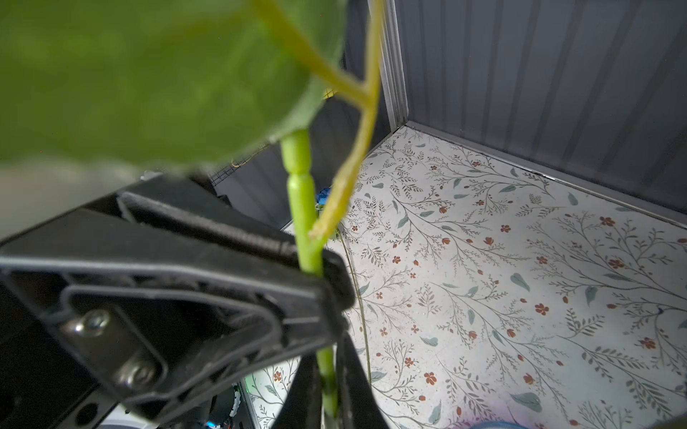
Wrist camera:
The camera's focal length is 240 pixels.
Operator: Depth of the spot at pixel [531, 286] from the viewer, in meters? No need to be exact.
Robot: 0.40 m
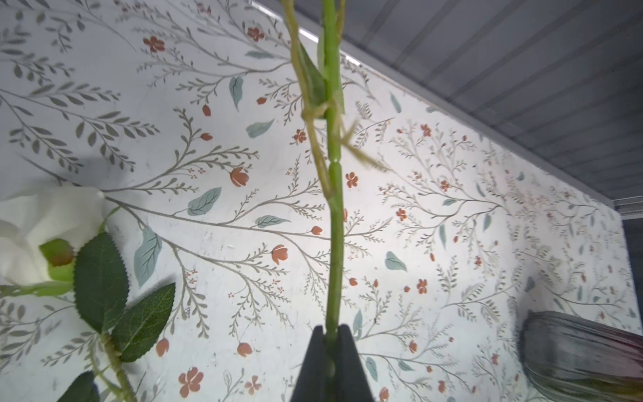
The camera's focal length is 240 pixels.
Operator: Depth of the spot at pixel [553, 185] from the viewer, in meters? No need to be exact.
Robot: 0.44 m
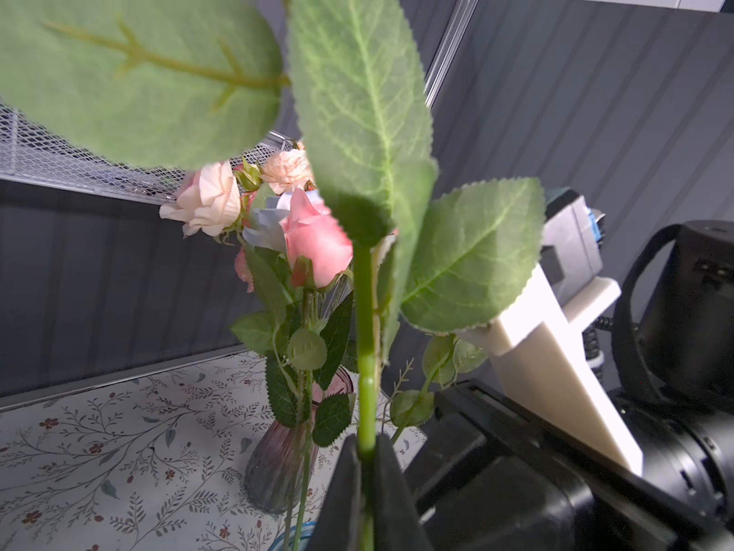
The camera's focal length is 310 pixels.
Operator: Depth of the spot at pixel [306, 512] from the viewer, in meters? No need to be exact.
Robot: 0.49 m
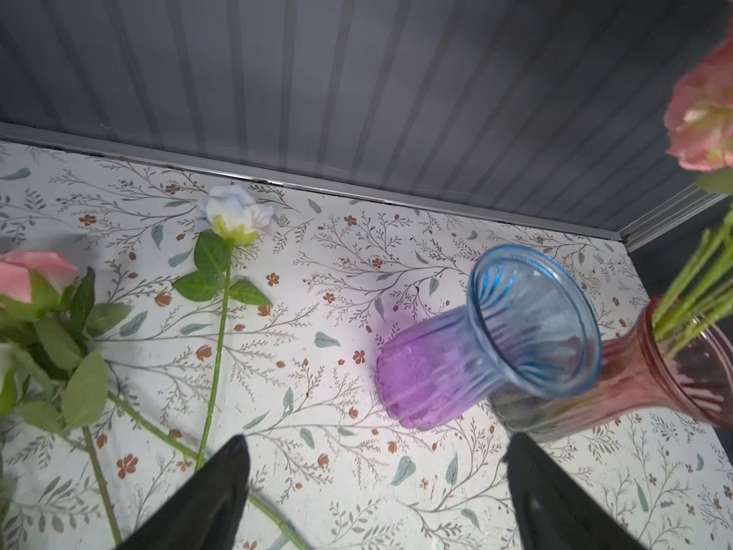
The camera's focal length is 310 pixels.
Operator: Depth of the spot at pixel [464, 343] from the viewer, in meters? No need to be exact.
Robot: 0.23 m
